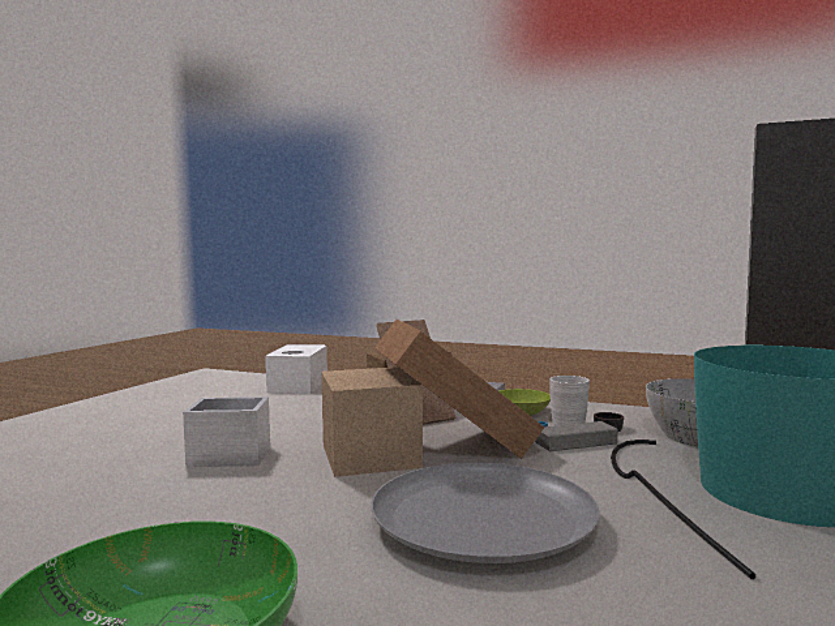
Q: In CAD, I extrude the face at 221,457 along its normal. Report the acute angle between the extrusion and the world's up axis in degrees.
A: 90
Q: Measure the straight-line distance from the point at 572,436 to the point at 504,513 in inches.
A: 8.0
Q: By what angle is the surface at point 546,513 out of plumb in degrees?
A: 90
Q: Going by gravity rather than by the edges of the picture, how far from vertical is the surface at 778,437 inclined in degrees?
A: 5
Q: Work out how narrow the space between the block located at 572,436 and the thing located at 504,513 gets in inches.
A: 4.1
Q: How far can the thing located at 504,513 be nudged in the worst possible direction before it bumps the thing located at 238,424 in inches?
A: 6.7
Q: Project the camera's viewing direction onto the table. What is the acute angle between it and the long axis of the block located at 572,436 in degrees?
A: 73
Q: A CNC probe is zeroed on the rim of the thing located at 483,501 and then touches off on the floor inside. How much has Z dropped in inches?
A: 0.5
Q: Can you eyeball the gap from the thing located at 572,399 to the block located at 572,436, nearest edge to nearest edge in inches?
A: 1.2
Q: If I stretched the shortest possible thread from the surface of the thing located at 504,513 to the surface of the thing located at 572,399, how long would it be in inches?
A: 7.7
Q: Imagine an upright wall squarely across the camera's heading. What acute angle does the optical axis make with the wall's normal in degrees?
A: 6
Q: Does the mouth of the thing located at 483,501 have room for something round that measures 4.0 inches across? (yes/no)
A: Yes.
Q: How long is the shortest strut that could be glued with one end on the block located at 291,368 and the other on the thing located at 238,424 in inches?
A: 10.3
